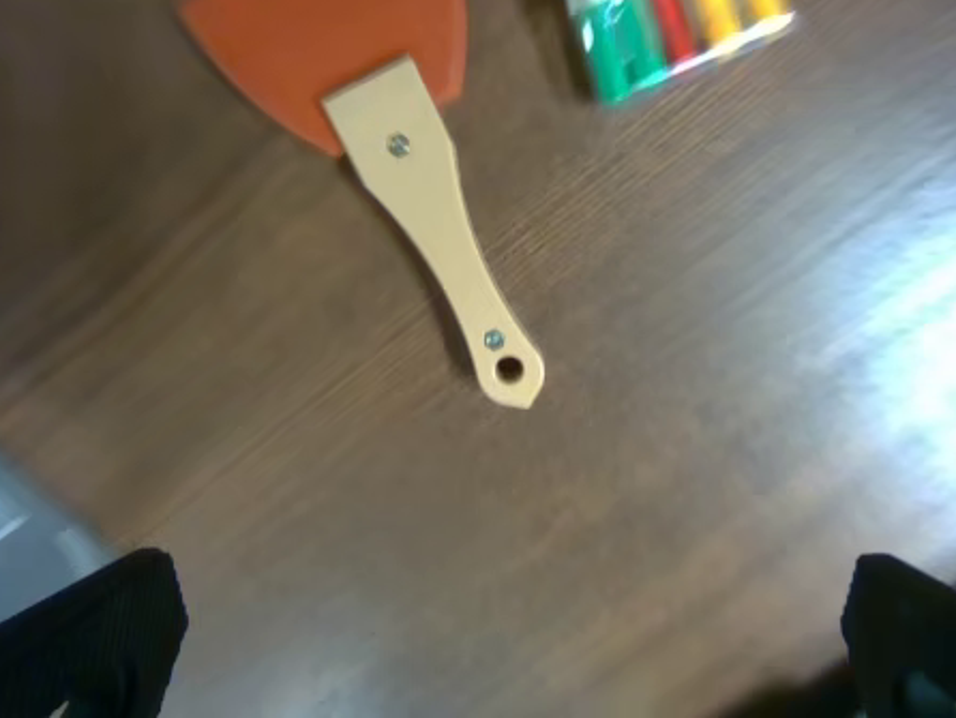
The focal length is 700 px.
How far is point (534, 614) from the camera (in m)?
0.303
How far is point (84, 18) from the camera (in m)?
0.242
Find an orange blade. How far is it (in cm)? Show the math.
Location: (309, 18)
Opposite edges: (204, 51), (466, 51)
Size in pixels = 466 - 204 = 262 px
Actual size ≈ 9.0 cm
Distance = focal length * actual size / size in pixels = 700 * 9.0 / 262 = 24.0 cm
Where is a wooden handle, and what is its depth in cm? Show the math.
Location: (380, 110)
Opposite edges: (365, 77), (528, 405)
Size in pixels = sqrt((528 - 365)^2 + (405 - 77)^2) = 366 px
Actual size ≈ 13.0 cm
Distance = focal length * actual size / size in pixels = 700 * 13.0 / 366 = 24.9 cm
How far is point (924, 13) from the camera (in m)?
0.242
